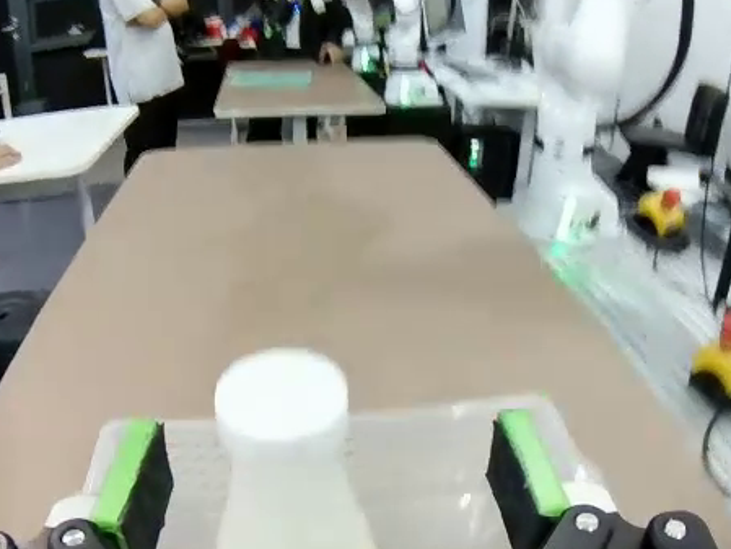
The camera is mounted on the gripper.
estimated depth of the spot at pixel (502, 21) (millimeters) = 4704
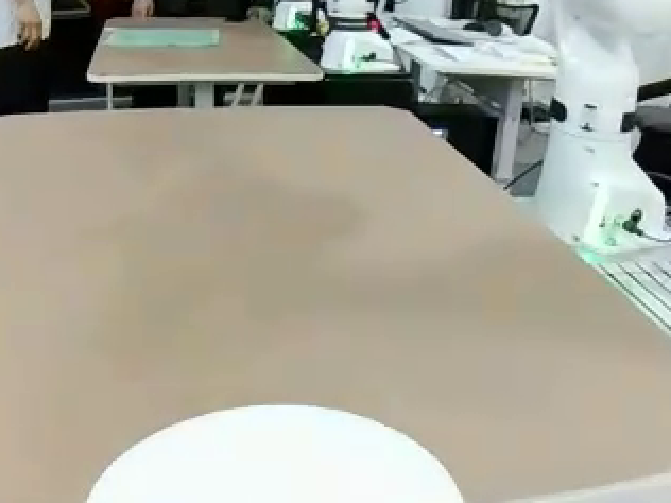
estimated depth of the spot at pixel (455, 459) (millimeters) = 386
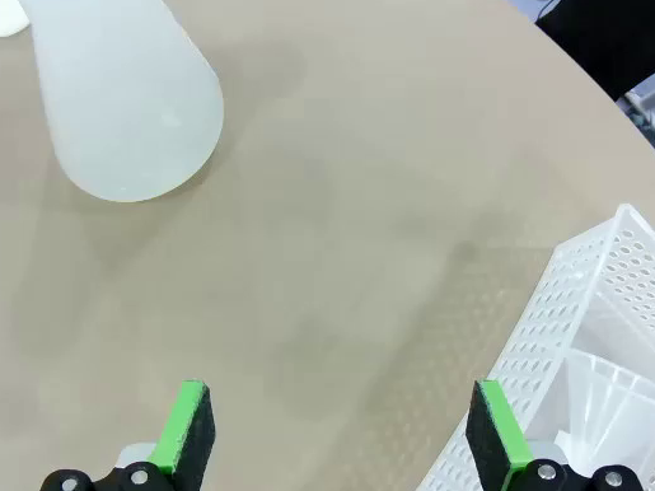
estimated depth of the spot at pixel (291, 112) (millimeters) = 281
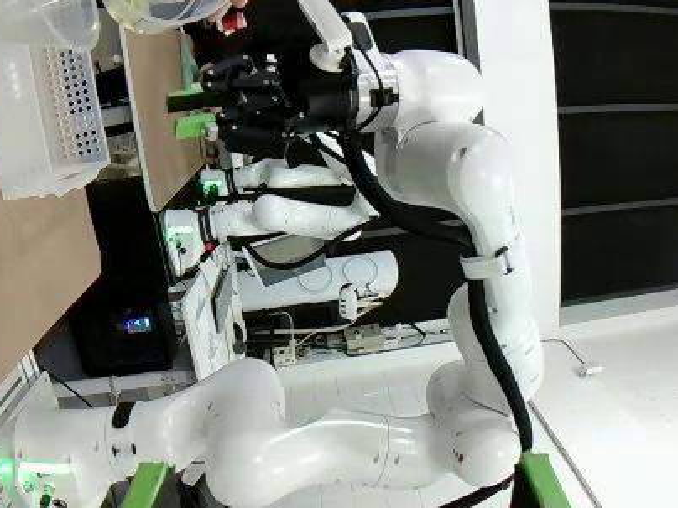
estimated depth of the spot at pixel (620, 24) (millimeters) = 4552
